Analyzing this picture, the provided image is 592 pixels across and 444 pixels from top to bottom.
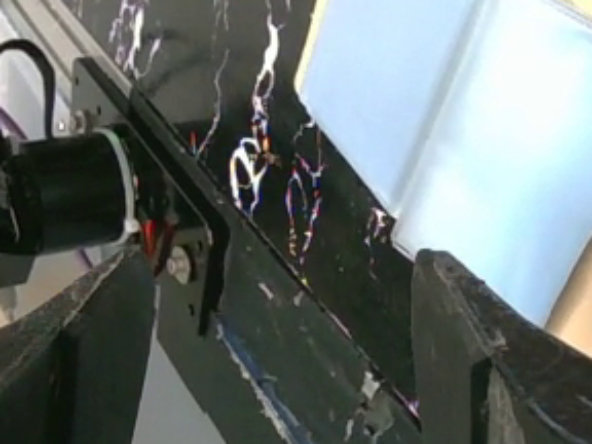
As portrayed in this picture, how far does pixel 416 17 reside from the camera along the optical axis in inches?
10.18

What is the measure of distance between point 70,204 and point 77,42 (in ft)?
0.484

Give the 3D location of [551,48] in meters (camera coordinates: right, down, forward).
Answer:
(0.063, -0.042, 0.213)

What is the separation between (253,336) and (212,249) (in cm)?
4.5

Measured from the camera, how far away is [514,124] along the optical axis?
0.740ft

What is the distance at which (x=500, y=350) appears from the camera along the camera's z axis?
0.319ft

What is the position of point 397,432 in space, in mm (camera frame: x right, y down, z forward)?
(37, 76, 326)

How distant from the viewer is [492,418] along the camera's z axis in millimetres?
83

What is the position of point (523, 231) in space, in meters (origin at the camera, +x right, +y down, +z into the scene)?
(0.059, 0.002, 0.229)

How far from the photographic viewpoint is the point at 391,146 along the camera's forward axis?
28.3 cm

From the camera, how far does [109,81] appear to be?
20.56 inches

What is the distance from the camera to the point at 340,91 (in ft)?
0.989

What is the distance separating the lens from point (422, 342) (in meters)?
0.131

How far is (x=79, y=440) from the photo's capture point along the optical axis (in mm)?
106

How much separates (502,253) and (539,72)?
5.0 cm

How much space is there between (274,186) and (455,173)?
0.133 meters
